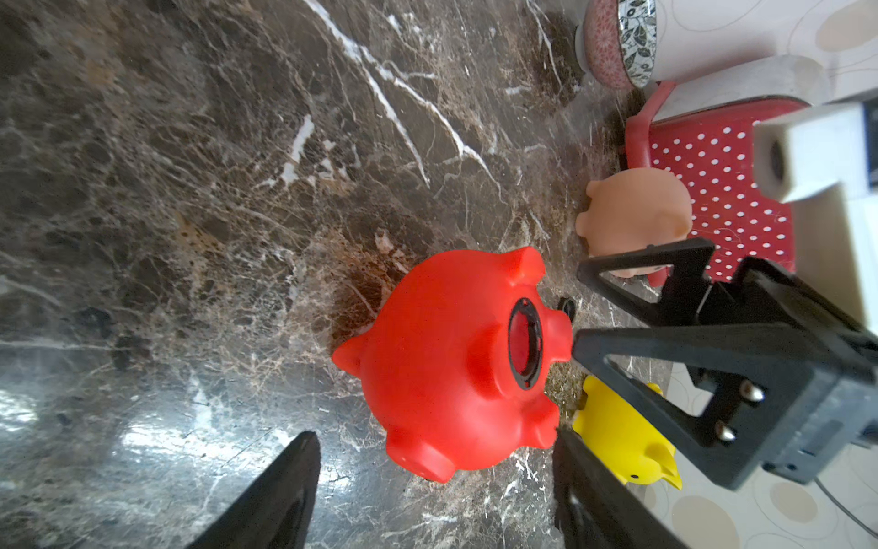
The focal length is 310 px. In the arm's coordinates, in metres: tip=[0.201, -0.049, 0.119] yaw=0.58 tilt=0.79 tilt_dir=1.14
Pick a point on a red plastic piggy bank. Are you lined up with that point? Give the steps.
Red plastic piggy bank: at (455, 353)
Where the gripper would land if lowered straight down: (310, 352)
Gap right in the image: about 0.033 m
Gap up in the image: about 0.014 m
Image right, in the arm's axes = (cos(yaw), sin(yaw)) = (cos(0.58), sin(0.58)) = (0.836, 0.548)
Image up, in the arm's axes = (-sin(yaw), cos(yaw)) = (-0.548, 0.836)
Move = gap right * image right + gap up * image up = 0.033 * (0.836, 0.548) + 0.014 * (-0.548, 0.836) = (0.020, 0.030) m
New position = tip + move = (0.201, -0.049) + (0.020, 0.030) = (0.221, -0.019) m
Distance to move = sqrt(0.020^2 + 0.030^2) = 0.036 m
Lined up (within 0.02 m)? 0.036 >= 0.02, so no
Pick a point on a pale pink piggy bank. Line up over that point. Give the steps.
Pale pink piggy bank: at (638, 214)
Where the gripper would land if lowered straight down: (310, 352)
Gap right in the image: about 0.316 m
Gap up in the image: about 0.090 m
Image right, in the arm's axes = (cos(yaw), sin(yaw)) = (cos(0.58), sin(0.58)) = (0.836, 0.548)
Image up, in the arm's axes = (-sin(yaw), cos(yaw)) = (-0.548, 0.836)
Move = gap right * image right + gap up * image up = 0.316 * (0.836, 0.548) + 0.090 * (-0.548, 0.836) = (0.215, 0.248) m
New position = tip + move = (0.201, -0.049) + (0.215, 0.248) = (0.416, 0.199) m
Distance to move = sqrt(0.215^2 + 0.248^2) = 0.328 m
Lined up before moving (within 0.02 m)? 0.328 >= 0.02, so no
